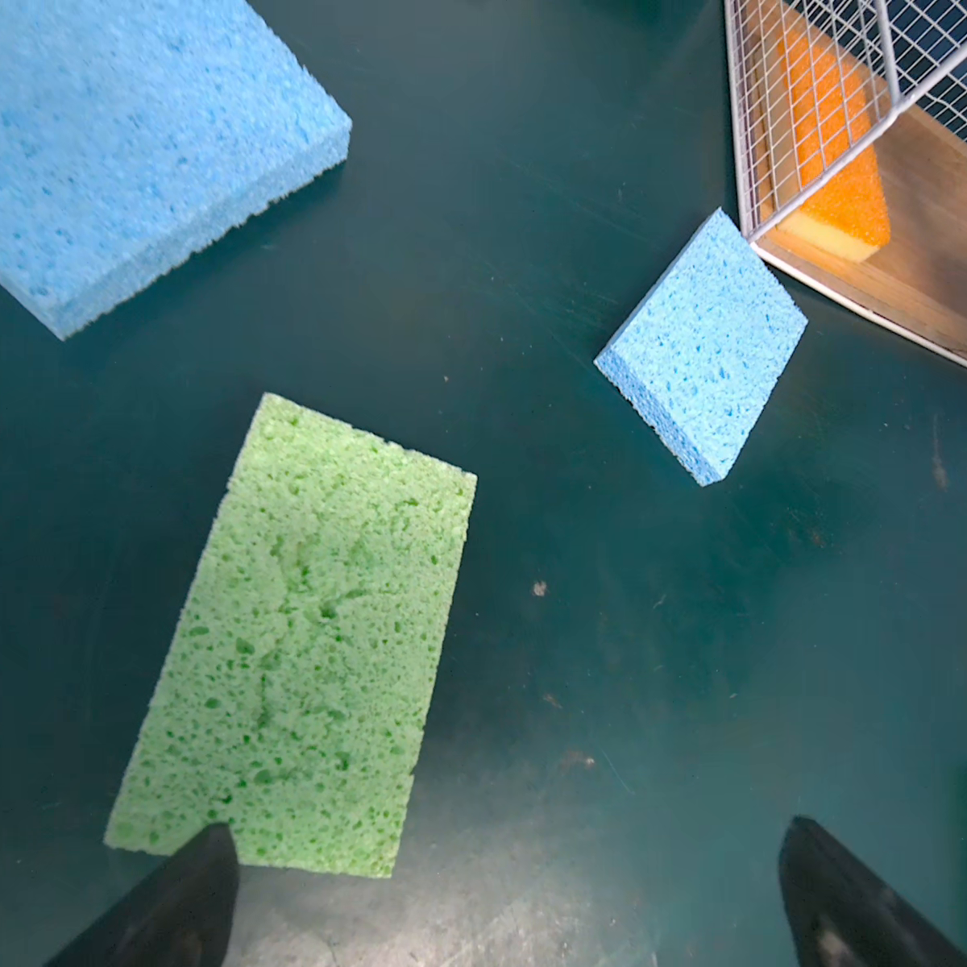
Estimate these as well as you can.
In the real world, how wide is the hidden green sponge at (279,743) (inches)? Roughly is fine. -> 3 in wide.
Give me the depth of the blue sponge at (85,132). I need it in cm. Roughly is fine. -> Close to 15 cm.
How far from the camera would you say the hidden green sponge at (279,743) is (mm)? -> Somewhere near 140 mm.
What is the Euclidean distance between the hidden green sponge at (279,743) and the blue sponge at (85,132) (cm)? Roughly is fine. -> Best guess: 17 cm.
